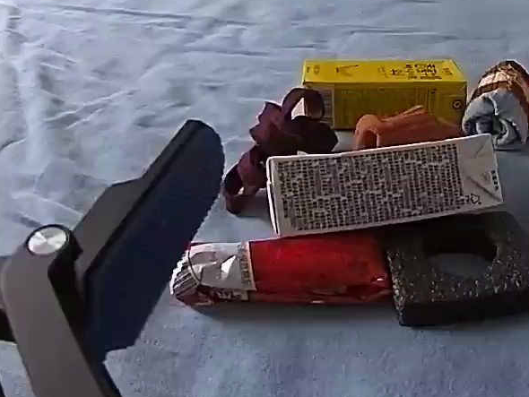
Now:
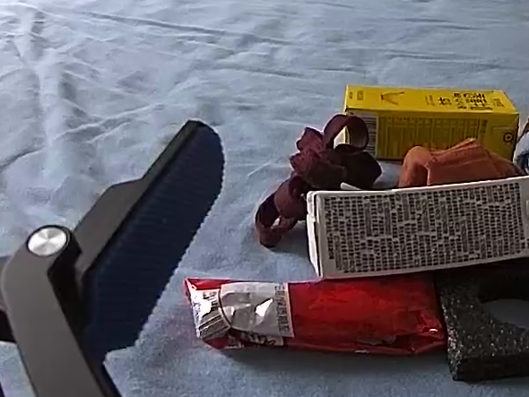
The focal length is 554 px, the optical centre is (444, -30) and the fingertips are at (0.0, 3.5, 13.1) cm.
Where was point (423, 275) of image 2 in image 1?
[371, 230]
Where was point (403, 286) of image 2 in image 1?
[352, 240]
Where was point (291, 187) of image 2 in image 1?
[252, 157]
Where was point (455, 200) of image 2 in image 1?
[397, 160]
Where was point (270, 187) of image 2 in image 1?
[234, 159]
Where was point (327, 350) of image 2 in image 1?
[286, 301]
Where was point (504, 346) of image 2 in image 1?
[443, 292]
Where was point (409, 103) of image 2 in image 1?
[363, 75]
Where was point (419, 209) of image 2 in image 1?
[364, 169]
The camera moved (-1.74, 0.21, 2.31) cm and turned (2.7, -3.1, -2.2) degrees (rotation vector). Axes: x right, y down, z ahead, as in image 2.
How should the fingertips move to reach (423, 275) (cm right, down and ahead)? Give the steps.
In image 1: (371, 230)
Lens distortion: too large to triangulate
Depth ≈ 21.3 cm
Right of the camera ≈ -0.9 cm
Down from the camera ≈ 13.2 cm
From the fingertips = (right, down, depth) − fingertips = (-0.9, 13.2, 21.3) − (0.0, 3.5, 13.1) = (-0.9, 9.7, 8.2) cm
Would the fingertips close on that exact spot? no
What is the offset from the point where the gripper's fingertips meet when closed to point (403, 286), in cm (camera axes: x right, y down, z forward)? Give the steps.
In image 1: (352, 240)
Lens distortion: too large to triangulate
Depth ≈ 20.0 cm
Right of the camera ≈ -1.7 cm
Down from the camera ≈ 13.0 cm
From the fingertips = (right, down, depth) − fingertips = (-1.7, 13.0, 20.0) − (0.0, 3.5, 13.1) = (-1.7, 9.5, 6.9) cm
Would the fingertips close on that exact spot? no
